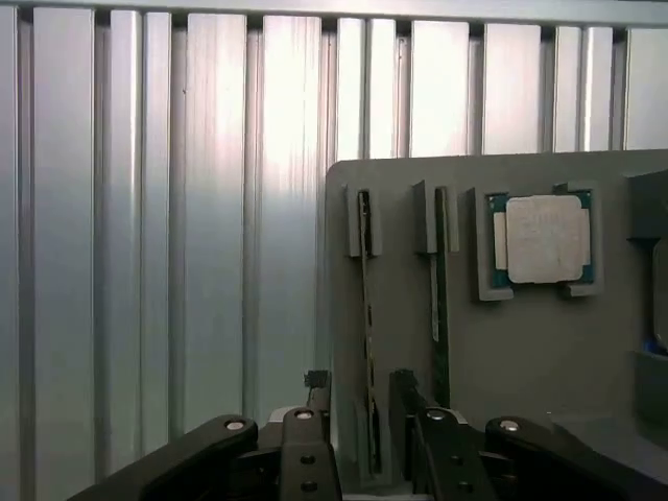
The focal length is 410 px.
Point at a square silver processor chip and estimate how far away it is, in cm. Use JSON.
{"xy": [546, 224], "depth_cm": 20.4}
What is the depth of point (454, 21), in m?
0.225
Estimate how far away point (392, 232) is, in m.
0.215
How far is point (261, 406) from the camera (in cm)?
22.2
